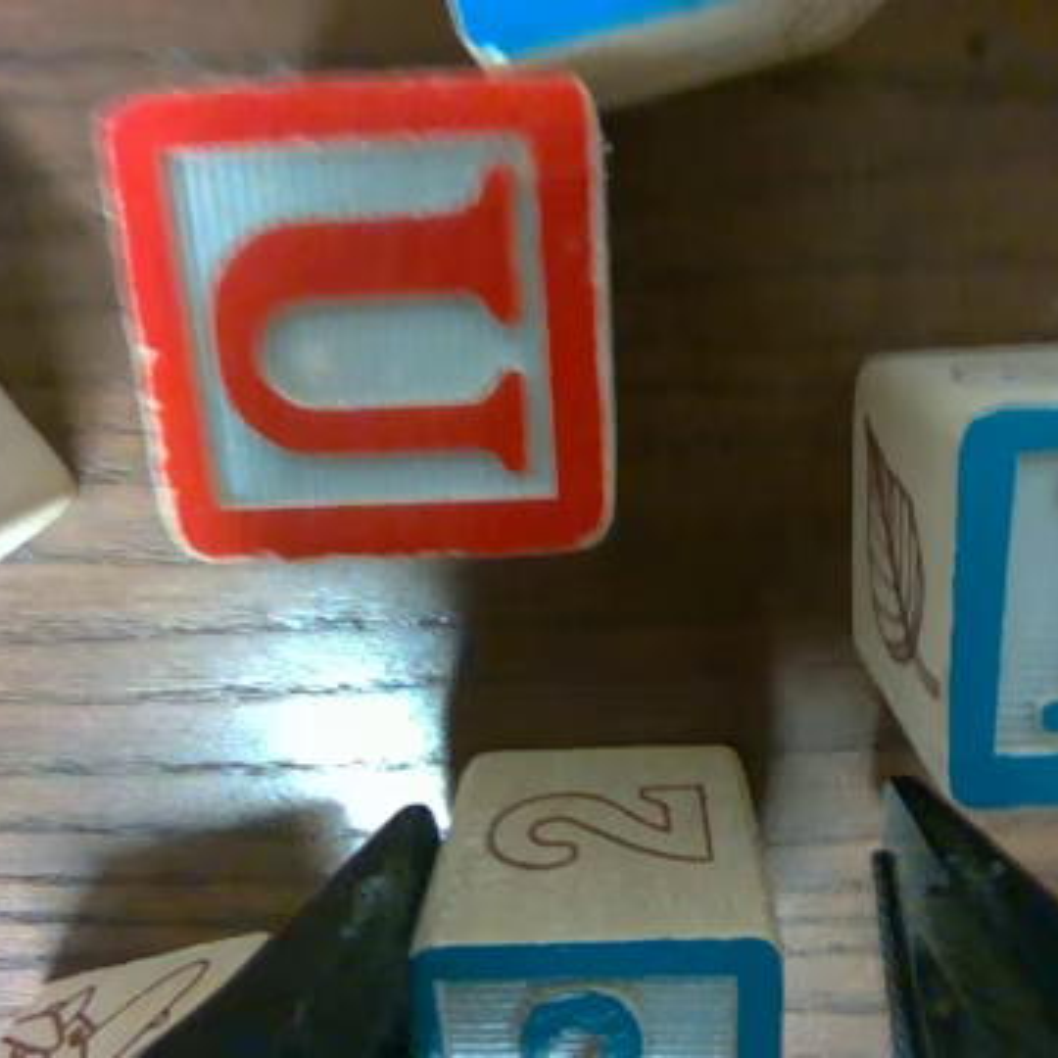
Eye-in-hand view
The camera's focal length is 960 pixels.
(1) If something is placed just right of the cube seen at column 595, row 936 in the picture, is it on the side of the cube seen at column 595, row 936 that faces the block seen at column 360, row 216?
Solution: no
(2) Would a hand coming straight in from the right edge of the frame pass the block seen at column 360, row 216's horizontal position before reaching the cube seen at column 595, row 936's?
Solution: no
